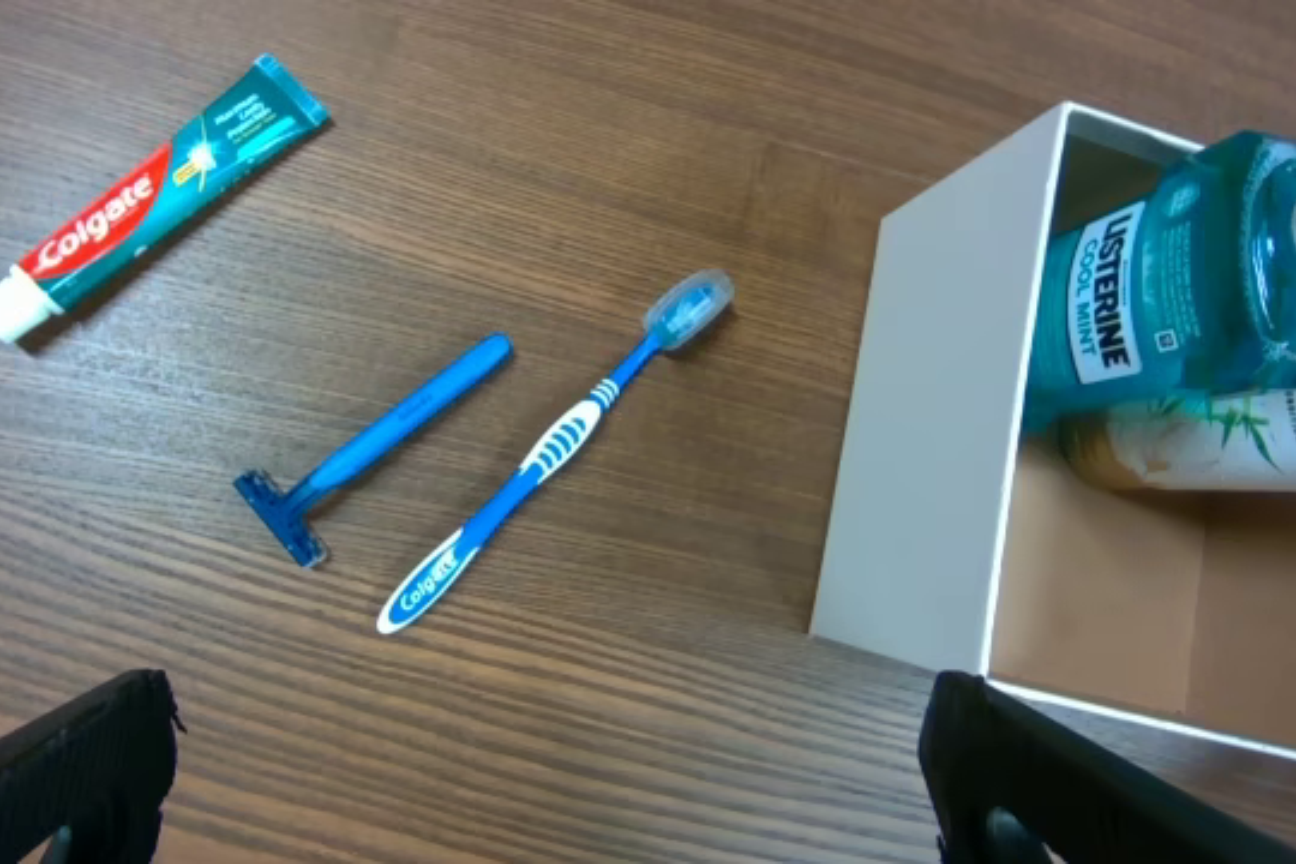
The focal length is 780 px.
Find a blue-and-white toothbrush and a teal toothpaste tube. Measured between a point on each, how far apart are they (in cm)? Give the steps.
Blue-and-white toothbrush: at (699, 298), depth ≈ 30.4 cm
Teal toothpaste tube: at (267, 111), depth ≈ 29.5 cm
Gap across the image ≈ 18.0 cm
Depth gap = 30.4 − 29.5 = 0.9 cm
Distance = √(gap across the image² + depth gap²) = √(18.0² + 0.9²) = 18.0 cm
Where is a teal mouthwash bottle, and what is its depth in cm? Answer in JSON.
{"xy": [1179, 303], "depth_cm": 20.9}
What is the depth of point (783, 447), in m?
0.324
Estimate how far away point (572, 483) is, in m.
0.308
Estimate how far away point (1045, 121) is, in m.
0.247
